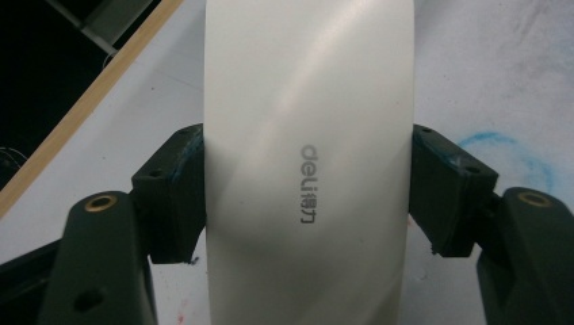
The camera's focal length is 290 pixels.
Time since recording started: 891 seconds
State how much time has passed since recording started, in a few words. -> 891 seconds
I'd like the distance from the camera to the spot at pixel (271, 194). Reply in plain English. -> Seen from the camera, the spot at pixel (271, 194) lies at a depth of 0.094 m.
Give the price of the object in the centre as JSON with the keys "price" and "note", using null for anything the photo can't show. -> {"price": null, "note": "can't tell the price from the photo"}
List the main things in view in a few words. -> White deli-branded object, black gripper fingers, pale tabletop
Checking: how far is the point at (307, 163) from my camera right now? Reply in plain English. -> The distance between the lens and the point at (307, 163) is 0.093 m.
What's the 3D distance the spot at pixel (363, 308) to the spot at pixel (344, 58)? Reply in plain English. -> The distance from the spot at pixel (363, 308) to the spot at pixel (344, 58) is 0.083 m.
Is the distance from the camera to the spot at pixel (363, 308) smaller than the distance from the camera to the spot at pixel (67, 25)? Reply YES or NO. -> YES
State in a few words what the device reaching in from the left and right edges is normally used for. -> Grasping and holding objects
